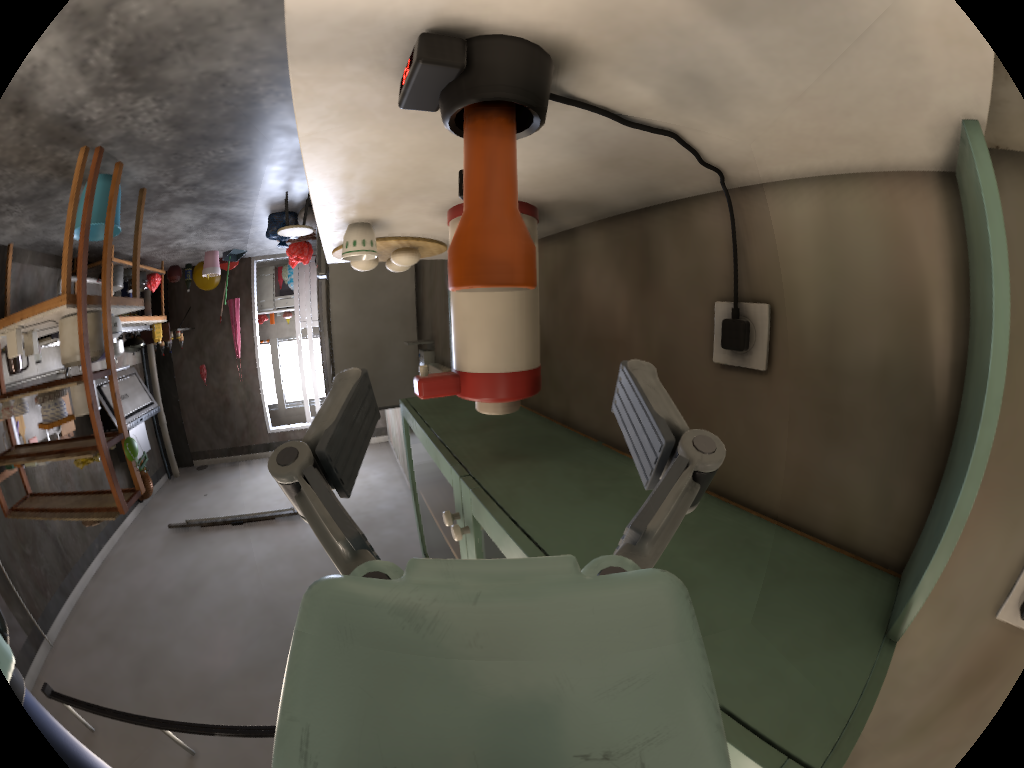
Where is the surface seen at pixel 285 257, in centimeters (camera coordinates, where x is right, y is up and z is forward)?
(-298.3, 166.6, 378.4)

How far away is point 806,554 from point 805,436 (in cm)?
14.3

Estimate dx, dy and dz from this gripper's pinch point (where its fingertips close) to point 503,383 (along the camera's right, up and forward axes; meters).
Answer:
(-0.006, 0.002, 0.410)

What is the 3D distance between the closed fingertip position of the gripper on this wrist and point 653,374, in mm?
60

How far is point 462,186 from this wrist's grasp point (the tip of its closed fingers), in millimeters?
139

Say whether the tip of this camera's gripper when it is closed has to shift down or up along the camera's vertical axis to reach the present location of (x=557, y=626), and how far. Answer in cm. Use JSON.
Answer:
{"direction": "down", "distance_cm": 3.5}

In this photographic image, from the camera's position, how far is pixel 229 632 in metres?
1.316

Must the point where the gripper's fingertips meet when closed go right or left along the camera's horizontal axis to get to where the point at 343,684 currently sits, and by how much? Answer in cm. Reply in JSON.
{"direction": "left", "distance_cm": 1.8}

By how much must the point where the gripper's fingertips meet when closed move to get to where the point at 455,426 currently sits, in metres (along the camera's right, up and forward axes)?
(-0.124, -0.097, 0.671)

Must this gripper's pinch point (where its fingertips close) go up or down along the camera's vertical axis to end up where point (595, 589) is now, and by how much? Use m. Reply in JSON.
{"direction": "down", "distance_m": 0.032}

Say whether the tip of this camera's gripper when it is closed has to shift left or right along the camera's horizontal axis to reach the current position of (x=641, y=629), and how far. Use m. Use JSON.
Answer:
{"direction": "right", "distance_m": 0.027}

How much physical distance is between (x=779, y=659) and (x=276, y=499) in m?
4.074

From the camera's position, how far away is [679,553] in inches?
13.17

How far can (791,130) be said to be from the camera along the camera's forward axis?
0.183m

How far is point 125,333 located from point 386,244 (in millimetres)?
3921

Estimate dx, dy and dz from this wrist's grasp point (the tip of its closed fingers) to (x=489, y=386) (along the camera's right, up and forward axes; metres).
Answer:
(-0.028, -0.002, 0.410)

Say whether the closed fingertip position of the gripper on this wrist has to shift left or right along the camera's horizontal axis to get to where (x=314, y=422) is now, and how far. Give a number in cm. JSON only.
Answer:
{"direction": "left", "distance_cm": 5.7}

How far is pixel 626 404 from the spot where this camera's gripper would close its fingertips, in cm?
5.0

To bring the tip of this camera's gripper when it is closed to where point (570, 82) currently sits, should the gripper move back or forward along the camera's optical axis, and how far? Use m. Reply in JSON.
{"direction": "forward", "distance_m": 0.053}

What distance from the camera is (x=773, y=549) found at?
30.3cm
